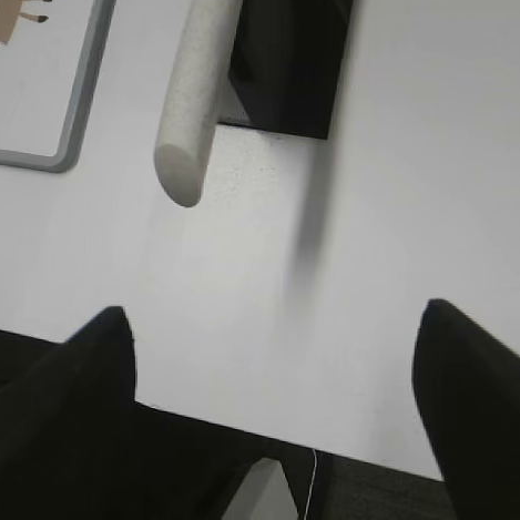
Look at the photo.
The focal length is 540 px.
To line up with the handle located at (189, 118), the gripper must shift left.
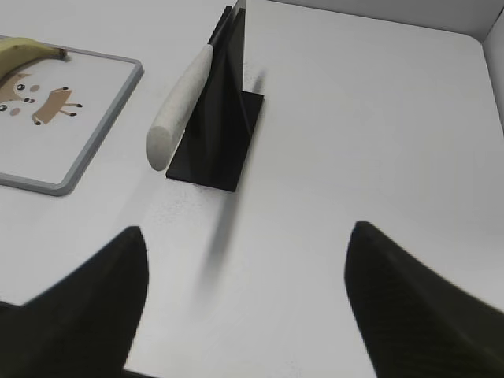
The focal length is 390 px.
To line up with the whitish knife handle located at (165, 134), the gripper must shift left.
